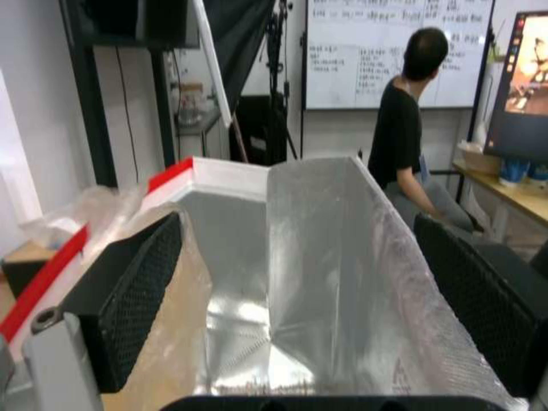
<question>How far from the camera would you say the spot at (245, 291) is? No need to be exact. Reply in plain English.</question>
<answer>The depth of the spot at (245, 291) is 37 centimetres.</answer>
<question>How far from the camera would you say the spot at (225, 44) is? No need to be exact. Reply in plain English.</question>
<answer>The depth of the spot at (225, 44) is 107 centimetres.</answer>
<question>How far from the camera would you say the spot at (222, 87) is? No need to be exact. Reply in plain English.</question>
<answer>The depth of the spot at (222, 87) is 109 centimetres.</answer>
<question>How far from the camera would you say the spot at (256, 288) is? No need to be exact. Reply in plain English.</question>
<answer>The depth of the spot at (256, 288) is 36 centimetres.</answer>
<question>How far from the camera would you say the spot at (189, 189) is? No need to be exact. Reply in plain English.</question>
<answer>The depth of the spot at (189, 189) is 32 centimetres.</answer>
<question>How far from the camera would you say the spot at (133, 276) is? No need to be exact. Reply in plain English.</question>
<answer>The depth of the spot at (133, 276) is 8 centimetres.</answer>
